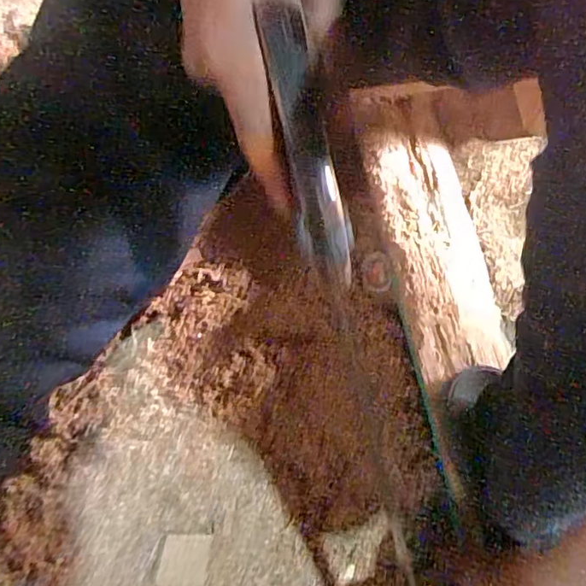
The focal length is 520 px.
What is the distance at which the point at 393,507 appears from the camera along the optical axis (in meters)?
0.46

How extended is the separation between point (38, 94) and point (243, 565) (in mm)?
403

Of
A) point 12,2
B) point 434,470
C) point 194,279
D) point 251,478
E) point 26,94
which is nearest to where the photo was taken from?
point 26,94

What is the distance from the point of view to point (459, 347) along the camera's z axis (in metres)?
0.46

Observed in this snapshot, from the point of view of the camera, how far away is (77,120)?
0.40 meters

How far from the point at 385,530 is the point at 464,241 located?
264 mm

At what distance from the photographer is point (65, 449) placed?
20.74 inches

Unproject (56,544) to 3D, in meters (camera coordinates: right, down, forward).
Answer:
(-0.192, 0.206, 0.510)

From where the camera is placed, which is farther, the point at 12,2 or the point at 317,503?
the point at 12,2

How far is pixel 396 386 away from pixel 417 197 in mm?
183

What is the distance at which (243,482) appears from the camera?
0.51m

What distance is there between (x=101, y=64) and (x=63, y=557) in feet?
1.33

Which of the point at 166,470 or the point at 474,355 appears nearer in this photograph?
the point at 474,355

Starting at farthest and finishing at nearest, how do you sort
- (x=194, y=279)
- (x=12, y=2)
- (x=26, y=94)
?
(x=12, y=2) > (x=194, y=279) > (x=26, y=94)

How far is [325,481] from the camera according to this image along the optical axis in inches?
19.33

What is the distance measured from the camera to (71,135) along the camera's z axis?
401 millimetres

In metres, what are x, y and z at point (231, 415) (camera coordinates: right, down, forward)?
(-0.052, 0.110, 0.523)

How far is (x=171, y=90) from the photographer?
42.6cm

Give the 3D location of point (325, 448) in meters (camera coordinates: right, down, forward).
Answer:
(0.035, 0.138, 0.499)

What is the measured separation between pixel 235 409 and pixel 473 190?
1.075ft

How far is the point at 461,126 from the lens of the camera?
546 mm

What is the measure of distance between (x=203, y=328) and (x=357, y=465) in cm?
19.5

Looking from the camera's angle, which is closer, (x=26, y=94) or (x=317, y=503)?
(x=26, y=94)
